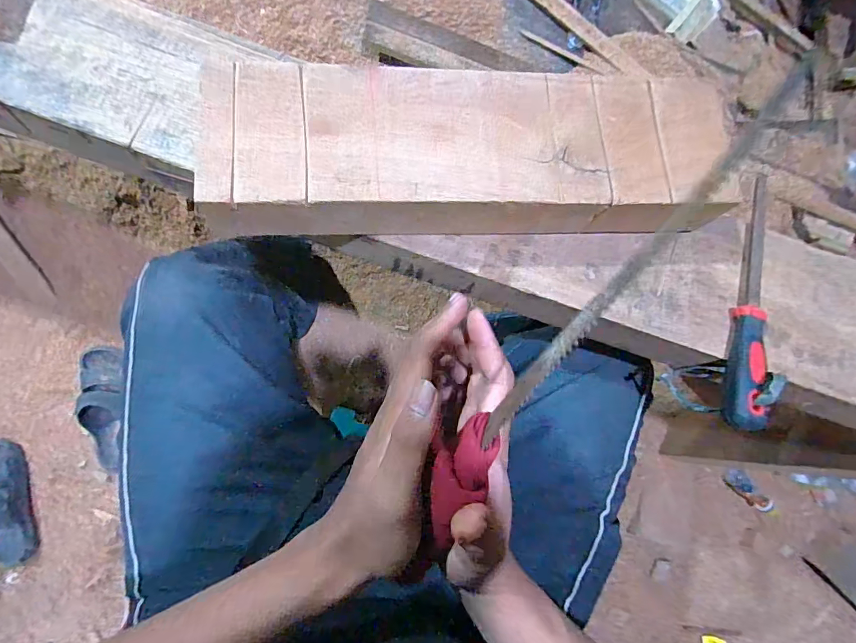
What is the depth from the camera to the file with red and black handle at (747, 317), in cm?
38.7
